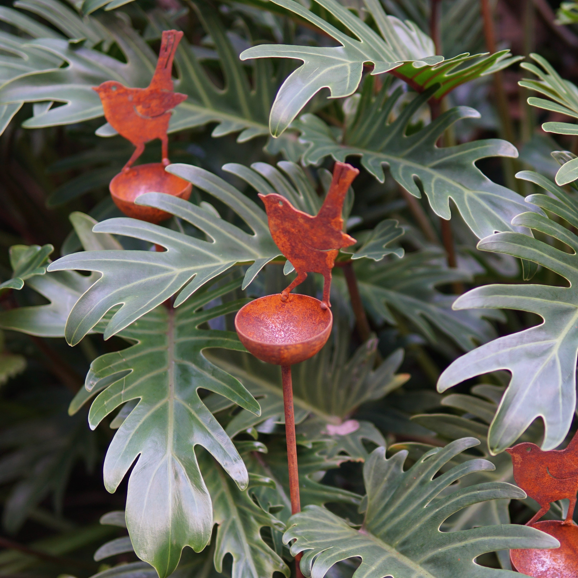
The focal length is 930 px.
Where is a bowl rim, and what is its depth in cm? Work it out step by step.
Pixel: (292, 342)
Opposite edges: (234, 324), (332, 320)
Span in pixels = √((332 - 234)² + (324 - 320)²) = 98 px
True span ≈ 8.3 cm
Distance from the camera = focal length · true span / span in pixels = 930 · 8.3 / 98 = 78.8 cm
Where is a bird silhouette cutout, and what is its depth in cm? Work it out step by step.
Pixel: (312, 232)
Opposite edges: (286, 300), (337, 161)
Span in pixels = √((337 - 286)² + (300 - 161)²) = 148 px
True span ≈ 12.3 cm
Distance from the camera = focal length · true span / span in pixels = 930 · 12.3 / 148 = 77.3 cm
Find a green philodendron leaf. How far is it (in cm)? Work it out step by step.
Pixel: (169, 424)
Opposite edges: (160, 576), (173, 310)
Span in pixels = √((173 - 160)² + (576 - 310)²) = 266 px
True span ≈ 24.7 cm
Distance from the camera = focal length · true span / span in pixels = 930 · 24.7 / 266 = 86.4 cm
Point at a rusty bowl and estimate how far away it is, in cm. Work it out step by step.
Pixel: (284, 328)
Opposite edges: (236, 330), (332, 324)
Span in pixels = √((332 - 236)² + (330 - 324)²) = 96 px
True span ≈ 8.2 cm
Distance from the camera = focal length · true span / span in pixels = 930 · 8.2 / 96 = 79.4 cm
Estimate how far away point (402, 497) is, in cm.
88.0
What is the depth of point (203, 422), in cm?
86.9
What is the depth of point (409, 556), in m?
0.831
